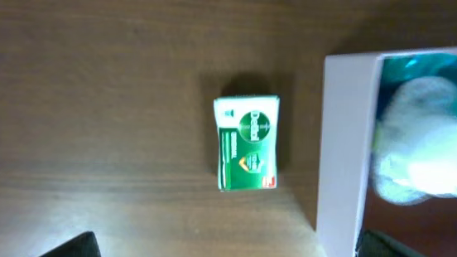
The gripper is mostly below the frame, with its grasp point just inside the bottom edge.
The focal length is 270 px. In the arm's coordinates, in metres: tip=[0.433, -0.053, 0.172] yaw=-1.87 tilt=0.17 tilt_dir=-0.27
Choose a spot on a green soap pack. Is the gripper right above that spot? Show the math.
Green soap pack: pixel (246, 114)
Spot straight below the gripper: (232, 140)
Error right in the picture ≈ 0.012 m
Error up in the picture ≈ 0.023 m
Picture right, in the arm's axes = (cos(yaw), sin(yaw)) = (cos(-1.87), sin(-1.87)) = (-0.295, -0.956)
Picture up, in the arm's axes = (-sin(yaw), cos(yaw)) = (0.956, -0.295)
Move = error right × picture right + error up × picture up = 0.012 × (-0.295, -0.956) + 0.023 × (0.956, -0.295) = (0.018, -0.018) m
Target = tip + move = (0.433, -0.053) + (0.018, -0.018) = (0.451, -0.071) m
Distance to move = √(0.018² + (-0.018)²) = 0.025 m
Lined up (within 0.02 m)? 0.025 ≥ 0.02, so no
